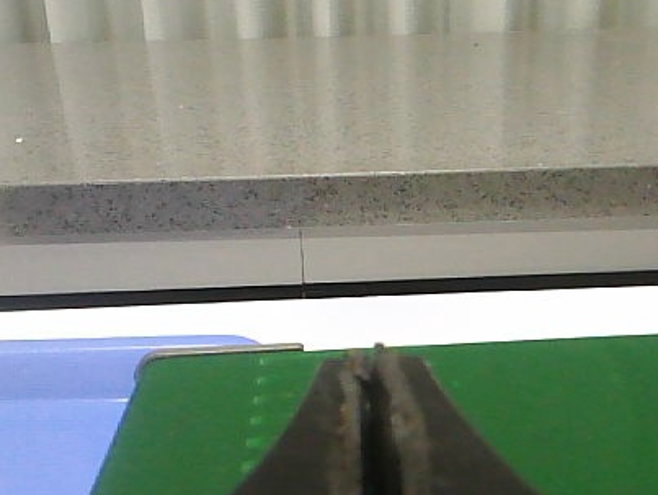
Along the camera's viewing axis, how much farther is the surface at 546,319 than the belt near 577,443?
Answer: ~8.1 inches
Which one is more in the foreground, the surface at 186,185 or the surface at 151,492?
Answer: the surface at 151,492
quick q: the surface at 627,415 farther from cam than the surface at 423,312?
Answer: no
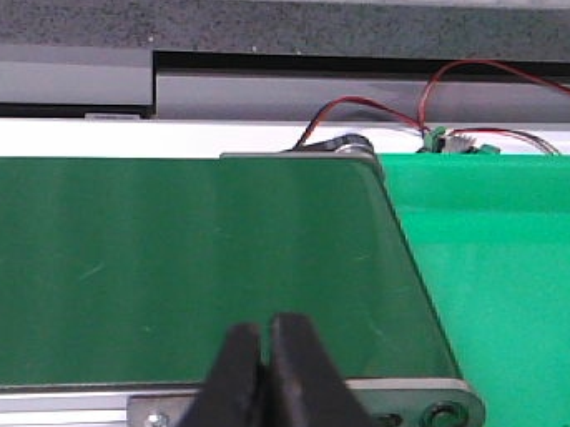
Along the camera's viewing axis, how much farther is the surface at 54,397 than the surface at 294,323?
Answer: ~5.2 inches
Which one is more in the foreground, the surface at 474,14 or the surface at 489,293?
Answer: the surface at 489,293
